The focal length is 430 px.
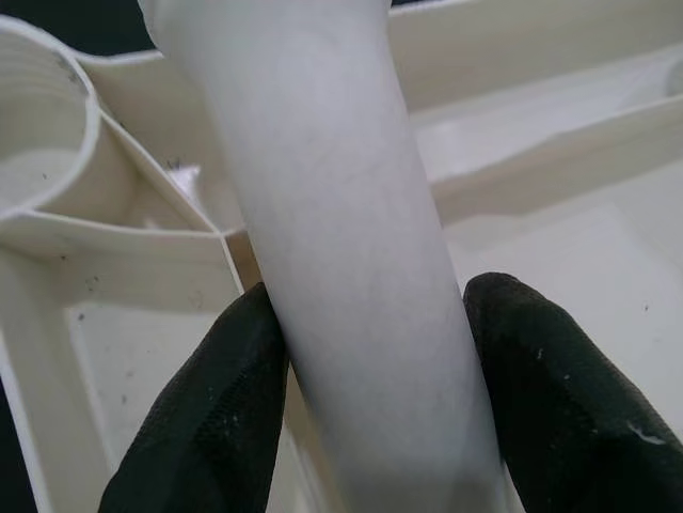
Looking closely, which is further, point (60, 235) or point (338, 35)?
point (60, 235)

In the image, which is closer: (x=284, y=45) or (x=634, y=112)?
(x=284, y=45)

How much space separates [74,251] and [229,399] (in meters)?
0.077

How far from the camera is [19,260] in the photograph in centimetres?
10.5

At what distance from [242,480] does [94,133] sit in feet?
0.272

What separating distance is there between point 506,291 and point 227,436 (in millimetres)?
54

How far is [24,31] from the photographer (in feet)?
0.327

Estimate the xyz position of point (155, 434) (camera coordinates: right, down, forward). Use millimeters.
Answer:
(-26, 25, 59)

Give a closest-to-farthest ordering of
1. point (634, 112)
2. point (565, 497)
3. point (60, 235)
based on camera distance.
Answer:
point (565, 497) < point (60, 235) < point (634, 112)

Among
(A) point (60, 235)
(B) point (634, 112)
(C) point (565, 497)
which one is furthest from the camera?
(B) point (634, 112)

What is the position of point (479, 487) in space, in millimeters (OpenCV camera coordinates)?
(23, 40, 73)

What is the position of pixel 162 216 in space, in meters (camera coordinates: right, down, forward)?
(-0.052, -0.010, 0.125)

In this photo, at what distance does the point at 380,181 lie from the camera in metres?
0.071

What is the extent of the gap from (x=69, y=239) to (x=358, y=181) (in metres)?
0.078

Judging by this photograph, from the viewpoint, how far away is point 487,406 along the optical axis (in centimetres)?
7.6

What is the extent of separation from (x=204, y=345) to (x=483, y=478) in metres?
0.052

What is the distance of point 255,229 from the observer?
7.7 centimetres

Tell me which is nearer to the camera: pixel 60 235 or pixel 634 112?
pixel 60 235

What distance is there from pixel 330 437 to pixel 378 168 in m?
0.048

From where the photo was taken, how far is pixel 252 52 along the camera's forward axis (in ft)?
0.223

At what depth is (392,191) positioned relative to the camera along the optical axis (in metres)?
0.072

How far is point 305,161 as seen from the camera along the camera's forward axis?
6.9 centimetres

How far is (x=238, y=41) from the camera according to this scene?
68 millimetres
